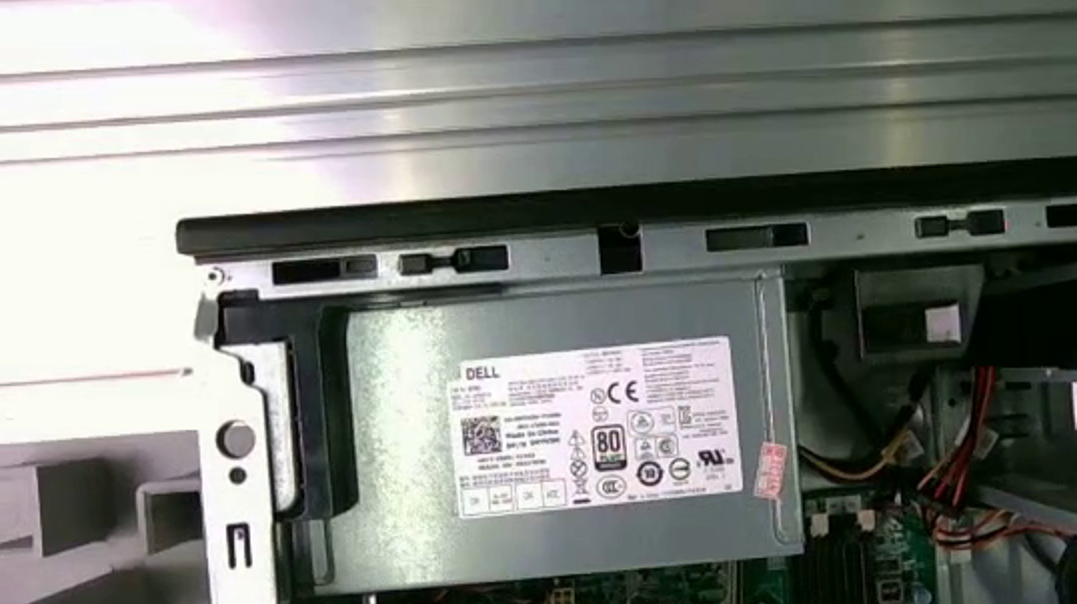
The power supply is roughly 3.0 inches across.
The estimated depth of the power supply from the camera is 8.5 inches.
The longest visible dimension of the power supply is 4.7 inches.
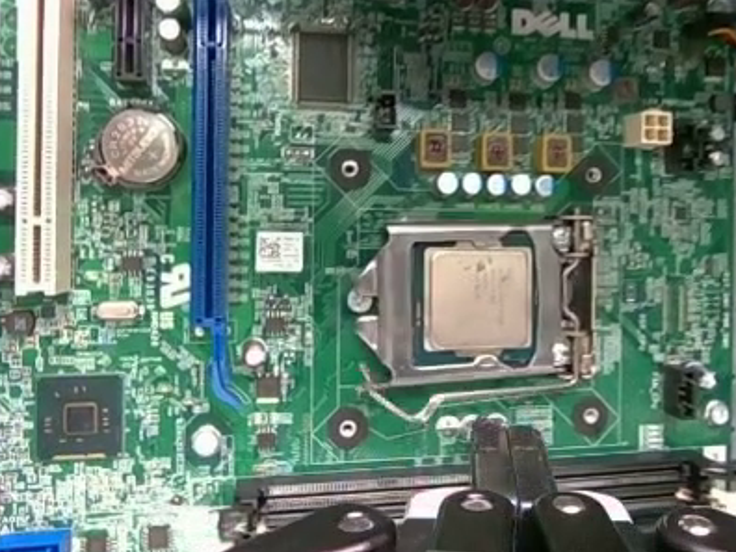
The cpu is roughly 1.3 inches across.
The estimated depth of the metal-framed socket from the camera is 9.0 inches.
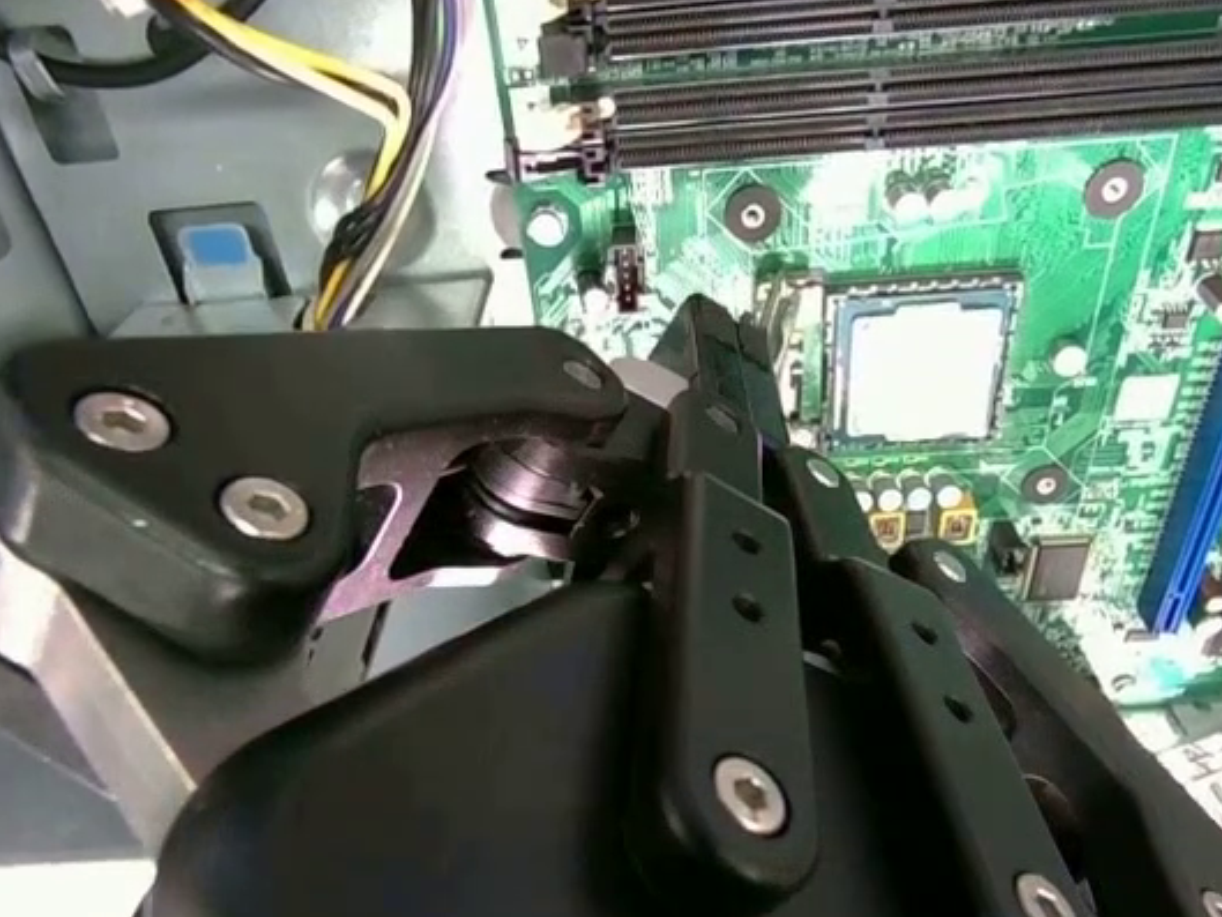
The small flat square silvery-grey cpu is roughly 1.4 inches across.
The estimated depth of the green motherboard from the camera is 8.0 inches.
